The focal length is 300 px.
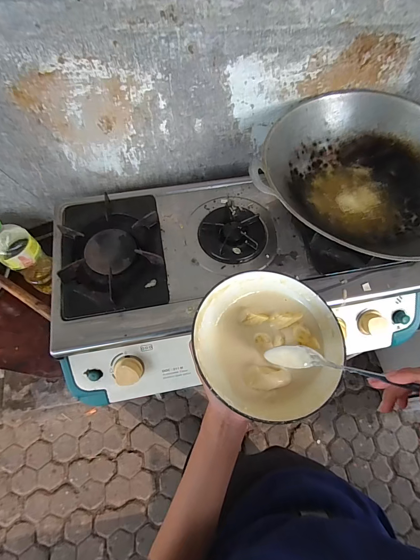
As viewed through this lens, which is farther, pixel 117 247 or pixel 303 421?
pixel 303 421

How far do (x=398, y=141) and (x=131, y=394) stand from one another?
0.73 meters

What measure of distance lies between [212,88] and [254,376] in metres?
0.52

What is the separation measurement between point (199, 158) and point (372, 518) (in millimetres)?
705

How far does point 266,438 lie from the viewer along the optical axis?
122.2 centimetres

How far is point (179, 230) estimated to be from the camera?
0.63m

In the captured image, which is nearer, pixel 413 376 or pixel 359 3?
pixel 413 376

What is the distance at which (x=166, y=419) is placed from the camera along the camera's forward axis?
4.096ft

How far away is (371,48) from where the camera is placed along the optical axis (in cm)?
54.6

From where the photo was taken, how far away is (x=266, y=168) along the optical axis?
52.7 cm

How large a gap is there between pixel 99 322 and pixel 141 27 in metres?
0.47

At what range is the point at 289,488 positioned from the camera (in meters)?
0.36

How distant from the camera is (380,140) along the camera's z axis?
61.6cm

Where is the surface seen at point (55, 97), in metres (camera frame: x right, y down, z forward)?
(-0.270, -0.318, 0.543)

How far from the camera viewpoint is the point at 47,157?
2.126 ft

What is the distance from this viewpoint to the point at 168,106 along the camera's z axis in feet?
1.91

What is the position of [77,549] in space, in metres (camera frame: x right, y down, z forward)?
(-0.484, 0.985, 1.053)

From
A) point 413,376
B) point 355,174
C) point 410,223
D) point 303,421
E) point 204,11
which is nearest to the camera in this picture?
point 413,376

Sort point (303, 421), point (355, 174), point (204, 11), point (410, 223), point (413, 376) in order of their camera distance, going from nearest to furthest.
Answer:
point (413, 376) < point (204, 11) < point (410, 223) < point (355, 174) < point (303, 421)

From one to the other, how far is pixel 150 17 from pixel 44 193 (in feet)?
1.43

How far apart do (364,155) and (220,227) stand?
0.34 m

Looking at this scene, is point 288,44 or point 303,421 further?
point 303,421

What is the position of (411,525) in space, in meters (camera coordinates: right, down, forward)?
(0.783, 0.958, 1.100)
